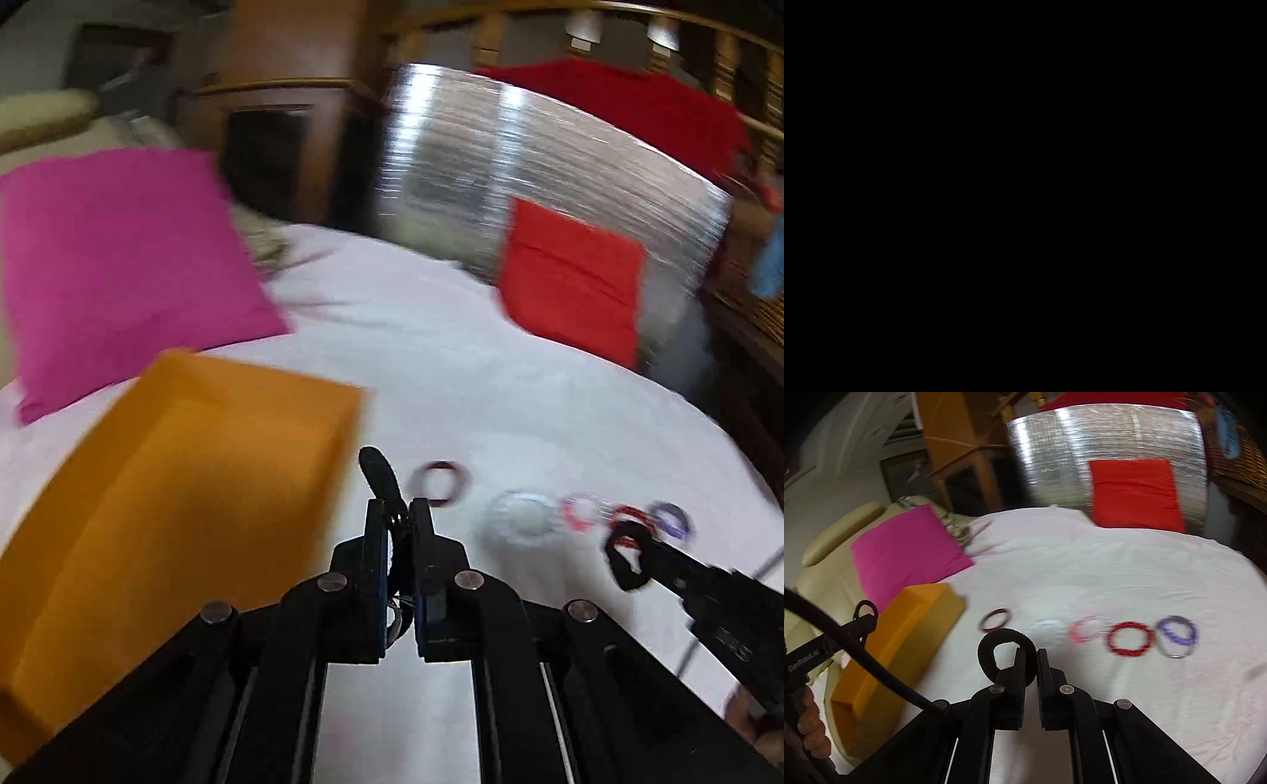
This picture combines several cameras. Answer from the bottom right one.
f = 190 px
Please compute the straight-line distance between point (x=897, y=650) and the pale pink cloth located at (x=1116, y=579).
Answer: ~38.4 centimeters.
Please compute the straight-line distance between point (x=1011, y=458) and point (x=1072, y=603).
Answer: ~99.1 centimeters.
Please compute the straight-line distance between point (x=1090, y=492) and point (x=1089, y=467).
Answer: ~13.8 centimeters.
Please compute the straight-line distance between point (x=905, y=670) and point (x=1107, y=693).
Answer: ~27.8 centimeters.
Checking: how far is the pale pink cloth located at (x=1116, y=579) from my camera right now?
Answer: ~31.4 centimeters.
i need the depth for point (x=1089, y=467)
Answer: ~69.1 centimeters.
